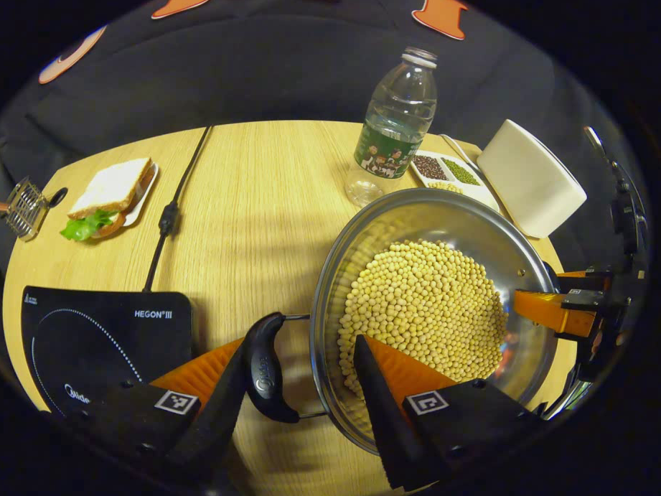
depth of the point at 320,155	31 cm
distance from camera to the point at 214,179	26 cm
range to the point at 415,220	21 cm
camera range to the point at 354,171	25 cm
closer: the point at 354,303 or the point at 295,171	the point at 354,303
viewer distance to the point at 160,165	26 cm
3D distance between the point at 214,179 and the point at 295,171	11 cm
